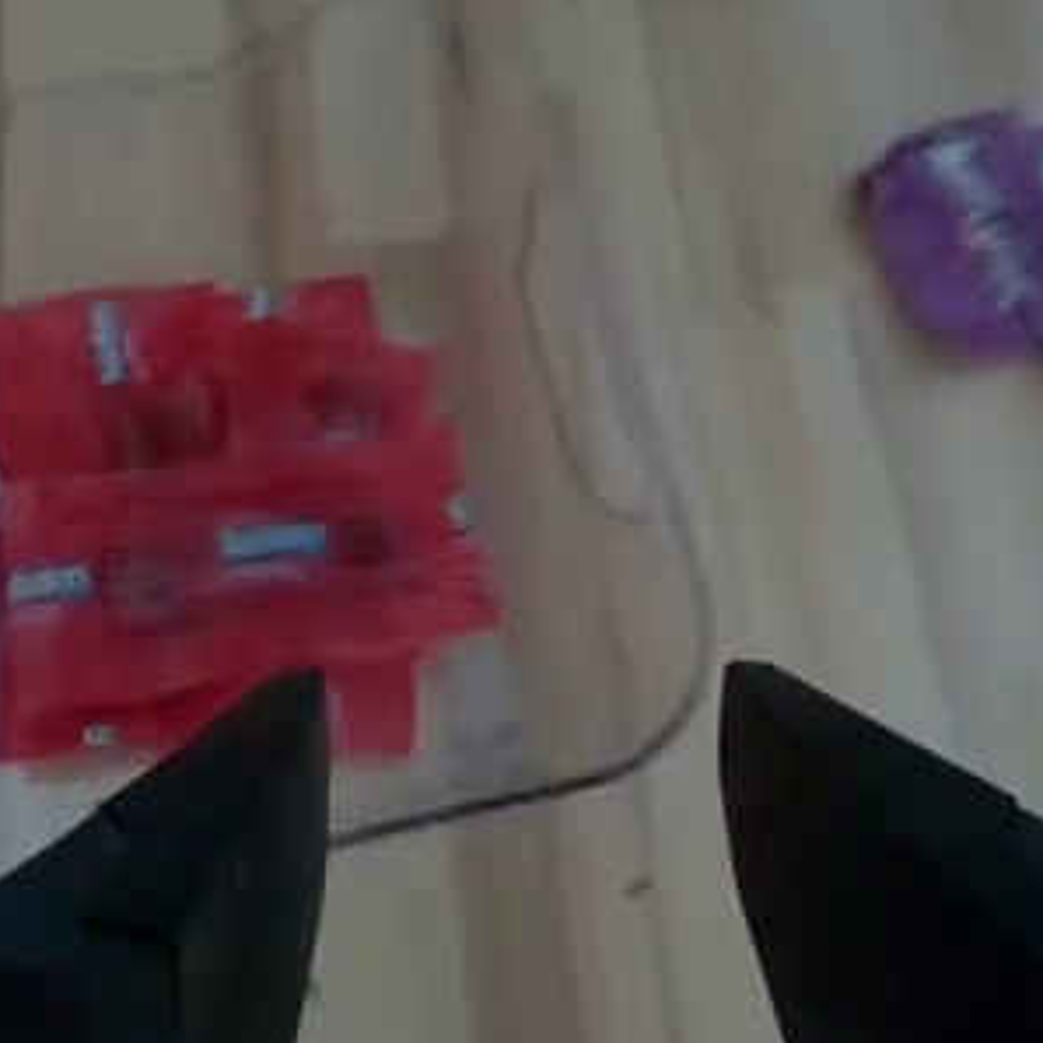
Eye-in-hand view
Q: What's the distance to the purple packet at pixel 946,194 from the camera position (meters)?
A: 0.362 meters.
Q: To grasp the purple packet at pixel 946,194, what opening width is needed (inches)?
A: 2.0 inches.
